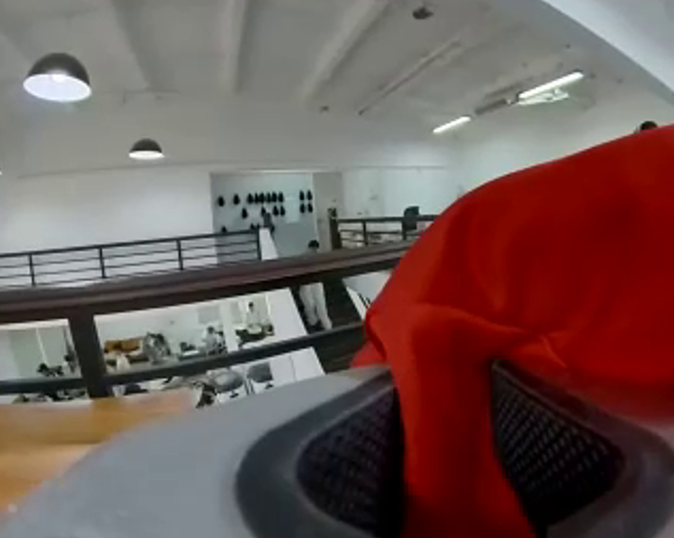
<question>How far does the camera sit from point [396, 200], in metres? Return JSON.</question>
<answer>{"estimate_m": 6.96}</answer>
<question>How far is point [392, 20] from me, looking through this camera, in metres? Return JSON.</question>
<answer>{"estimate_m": 3.50}</answer>
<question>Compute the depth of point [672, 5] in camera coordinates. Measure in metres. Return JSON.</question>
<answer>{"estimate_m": 1.63}</answer>
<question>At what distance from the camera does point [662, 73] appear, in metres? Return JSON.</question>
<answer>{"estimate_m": 1.67}</answer>
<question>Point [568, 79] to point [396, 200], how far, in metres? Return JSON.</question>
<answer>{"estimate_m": 4.35}</answer>
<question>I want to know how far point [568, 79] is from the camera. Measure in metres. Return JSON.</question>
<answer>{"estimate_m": 3.47}</answer>
